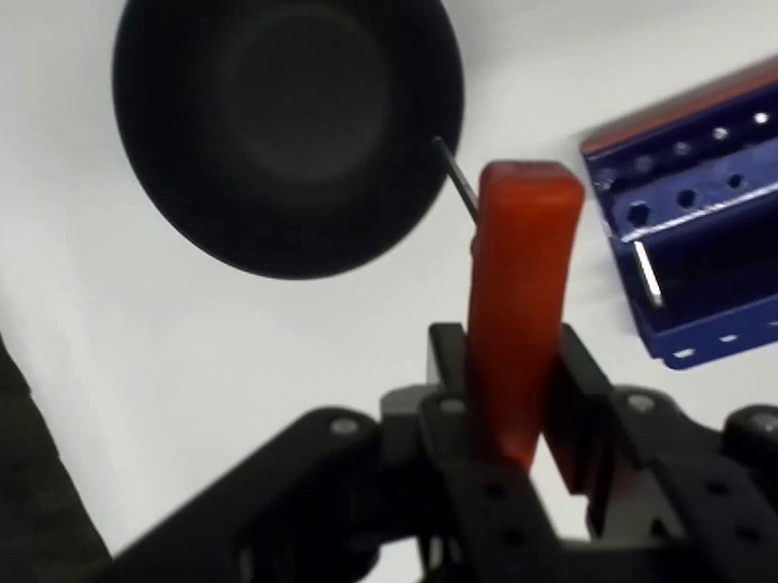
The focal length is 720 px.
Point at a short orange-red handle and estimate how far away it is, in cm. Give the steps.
Pixel: (527, 265)
Opposite edges: (468, 308), (562, 318)
Size in pixels = √((562 − 468)² + (318 − 308)²) = 95 px
Real size ≈ 1.9 cm
Depth = focal length × real size ÷ size in pixels = 720 × 1.9 ÷ 95 = 14.4 cm
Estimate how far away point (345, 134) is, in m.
0.42
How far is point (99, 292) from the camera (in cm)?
49.3
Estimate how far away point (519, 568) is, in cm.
8.3
